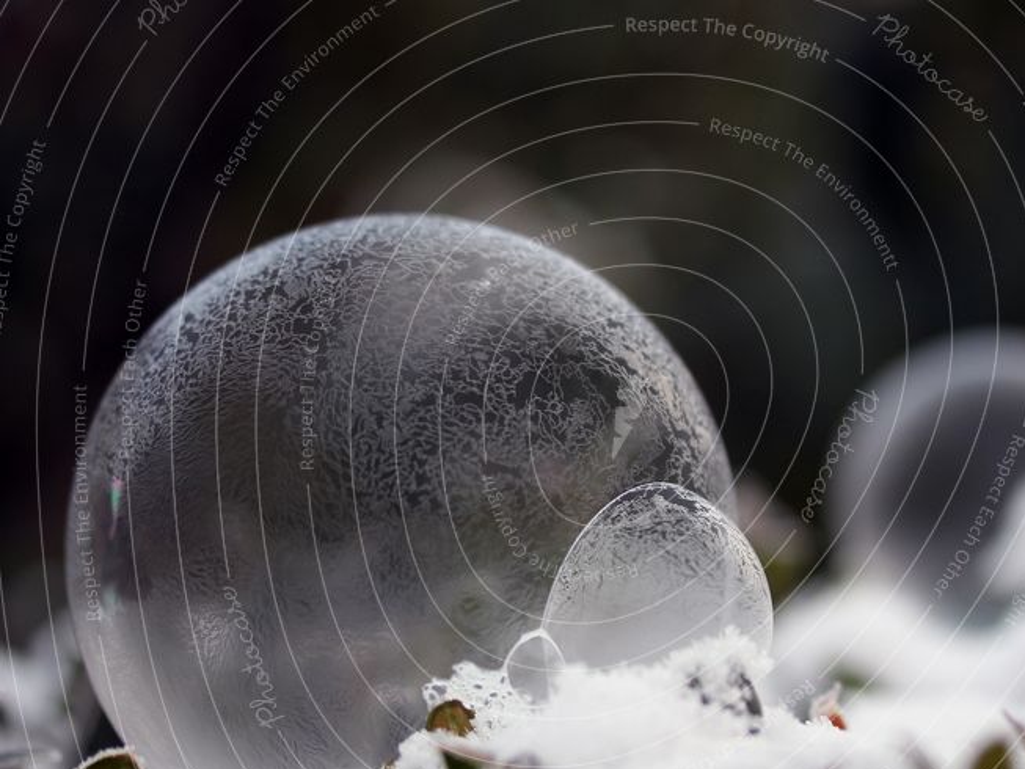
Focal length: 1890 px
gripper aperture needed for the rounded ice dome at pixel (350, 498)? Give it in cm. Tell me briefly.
The true width of the rounded ice dome at pixel (350, 498) is 7.6 cm.
